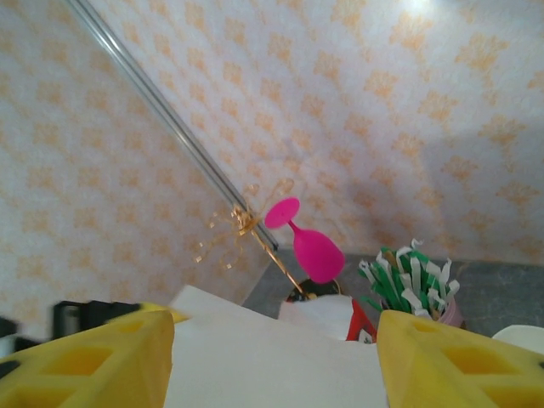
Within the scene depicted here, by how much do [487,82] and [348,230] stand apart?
488 mm

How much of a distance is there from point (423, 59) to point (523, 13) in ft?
0.384

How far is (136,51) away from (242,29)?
0.350 meters

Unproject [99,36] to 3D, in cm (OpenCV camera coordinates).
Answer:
(-41.8, -39.1, 78.3)

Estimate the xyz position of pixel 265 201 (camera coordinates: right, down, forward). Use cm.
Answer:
(-2.9, -0.1, 97.8)

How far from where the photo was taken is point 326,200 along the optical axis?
0.818 metres

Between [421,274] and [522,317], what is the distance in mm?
214

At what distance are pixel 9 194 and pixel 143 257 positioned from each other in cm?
31.5

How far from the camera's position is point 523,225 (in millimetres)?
569

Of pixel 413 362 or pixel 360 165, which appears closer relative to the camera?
pixel 413 362

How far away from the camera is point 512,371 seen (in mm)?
62

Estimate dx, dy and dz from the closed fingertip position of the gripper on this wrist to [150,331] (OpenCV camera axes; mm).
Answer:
(-30, -5, -16)

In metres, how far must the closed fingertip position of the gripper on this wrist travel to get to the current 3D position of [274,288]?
0.870

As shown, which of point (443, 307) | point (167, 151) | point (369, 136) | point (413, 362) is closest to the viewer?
point (413, 362)

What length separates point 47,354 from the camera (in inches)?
2.61

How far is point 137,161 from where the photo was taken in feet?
2.784

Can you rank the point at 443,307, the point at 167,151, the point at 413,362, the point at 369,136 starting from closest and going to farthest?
the point at 413,362
the point at 443,307
the point at 369,136
the point at 167,151

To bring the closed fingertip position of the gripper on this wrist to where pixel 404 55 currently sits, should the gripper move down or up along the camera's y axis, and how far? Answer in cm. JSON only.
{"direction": "up", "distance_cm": 24.6}

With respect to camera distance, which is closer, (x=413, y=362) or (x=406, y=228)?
(x=413, y=362)

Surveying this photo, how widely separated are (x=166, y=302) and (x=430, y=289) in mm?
694

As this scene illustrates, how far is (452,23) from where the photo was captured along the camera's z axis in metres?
0.417

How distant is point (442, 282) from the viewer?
43.3cm

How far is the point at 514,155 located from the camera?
49.4 centimetres

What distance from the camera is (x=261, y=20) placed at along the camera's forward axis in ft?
1.850

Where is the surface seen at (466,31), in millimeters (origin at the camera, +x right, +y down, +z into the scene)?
(241, -214, 416)

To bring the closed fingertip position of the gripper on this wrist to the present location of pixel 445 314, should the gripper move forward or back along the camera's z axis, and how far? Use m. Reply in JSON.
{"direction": "forward", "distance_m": 0.369}

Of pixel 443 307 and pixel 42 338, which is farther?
pixel 42 338
